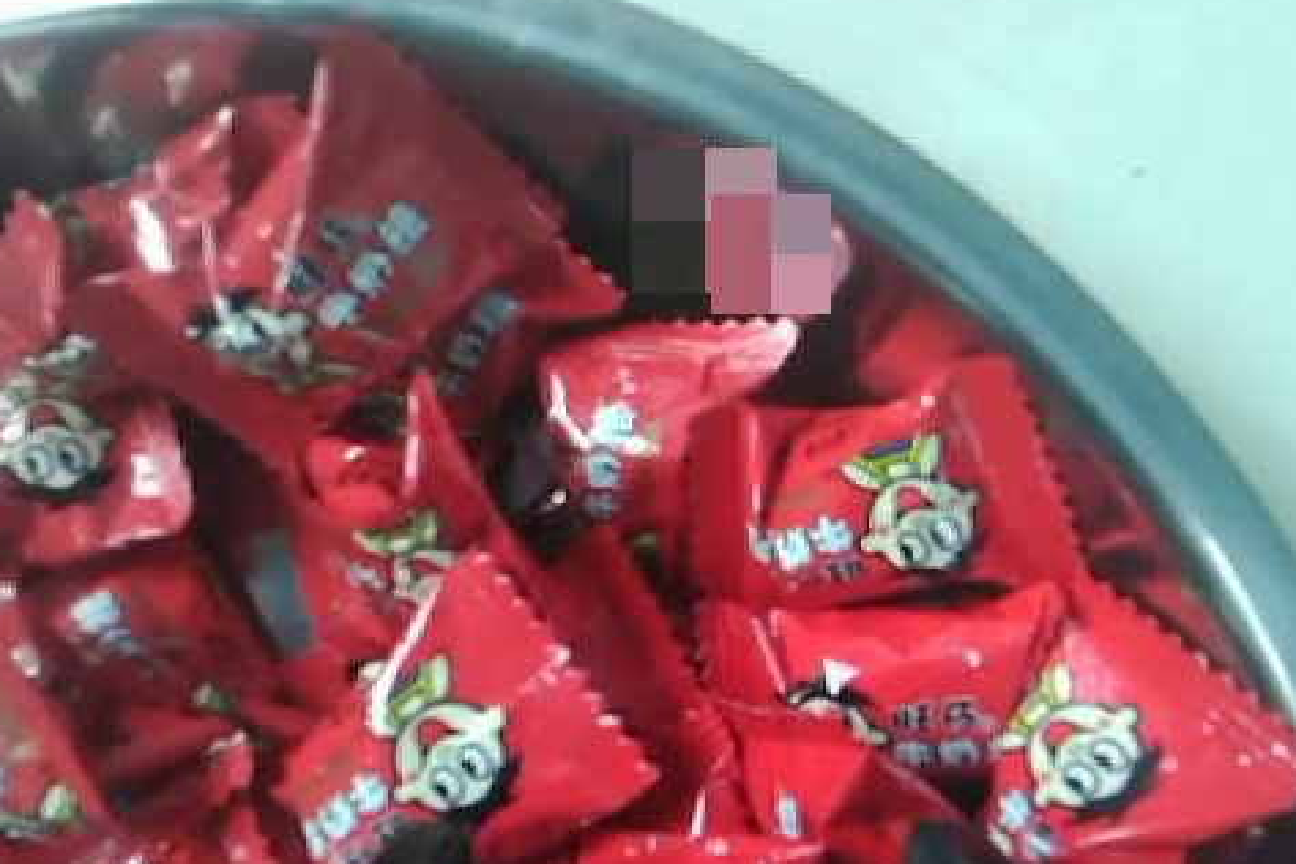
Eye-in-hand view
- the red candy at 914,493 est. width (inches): 0.8
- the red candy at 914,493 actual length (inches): 1.5
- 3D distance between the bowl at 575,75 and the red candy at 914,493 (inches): 2.0
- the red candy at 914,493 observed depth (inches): 5.3
